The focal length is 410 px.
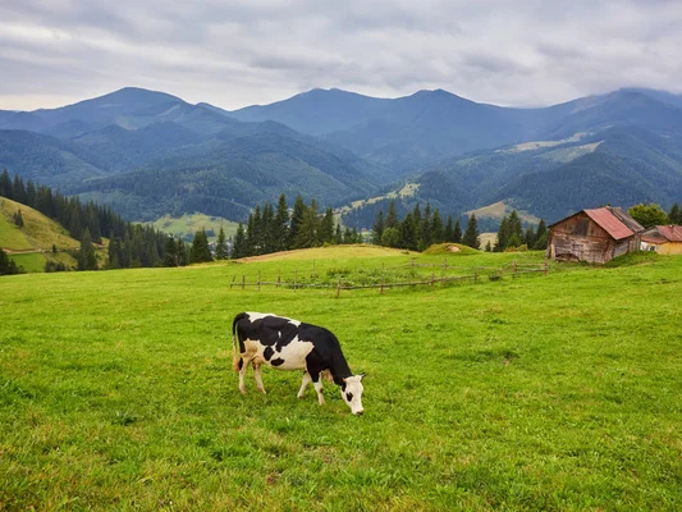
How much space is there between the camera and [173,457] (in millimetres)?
7904

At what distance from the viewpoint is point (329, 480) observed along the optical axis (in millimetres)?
7539

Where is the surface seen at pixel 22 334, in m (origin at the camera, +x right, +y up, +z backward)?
(-13.77, -3.42, -18.34)

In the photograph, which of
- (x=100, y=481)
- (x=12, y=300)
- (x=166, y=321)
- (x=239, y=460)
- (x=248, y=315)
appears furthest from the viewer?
(x=12, y=300)

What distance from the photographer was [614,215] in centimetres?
5892

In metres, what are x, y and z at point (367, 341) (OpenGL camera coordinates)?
(1.37, -4.28, -20.63)

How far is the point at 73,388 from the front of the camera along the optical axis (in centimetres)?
1154

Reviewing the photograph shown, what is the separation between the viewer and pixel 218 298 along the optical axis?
113 feet

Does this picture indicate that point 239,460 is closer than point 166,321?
Yes

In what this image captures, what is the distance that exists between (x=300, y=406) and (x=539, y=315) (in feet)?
58.6

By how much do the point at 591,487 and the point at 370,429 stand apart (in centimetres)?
486

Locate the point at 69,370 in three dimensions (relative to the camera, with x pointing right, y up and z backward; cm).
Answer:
(-858, -364, -1337)

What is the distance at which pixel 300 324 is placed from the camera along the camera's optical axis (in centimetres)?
1320

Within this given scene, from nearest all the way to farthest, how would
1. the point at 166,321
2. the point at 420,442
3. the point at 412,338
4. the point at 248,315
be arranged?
1. the point at 420,442
2. the point at 248,315
3. the point at 412,338
4. the point at 166,321

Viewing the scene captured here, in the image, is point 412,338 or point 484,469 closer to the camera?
point 484,469

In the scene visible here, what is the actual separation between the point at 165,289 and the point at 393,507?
38457 millimetres

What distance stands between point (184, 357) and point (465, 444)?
1132cm

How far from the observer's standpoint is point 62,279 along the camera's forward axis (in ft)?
172

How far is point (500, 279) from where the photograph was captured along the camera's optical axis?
3968 cm

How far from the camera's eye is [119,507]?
5929 millimetres

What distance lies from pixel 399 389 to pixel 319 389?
3023 millimetres

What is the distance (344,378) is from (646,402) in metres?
9.55

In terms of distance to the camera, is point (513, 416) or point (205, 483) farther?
point (513, 416)
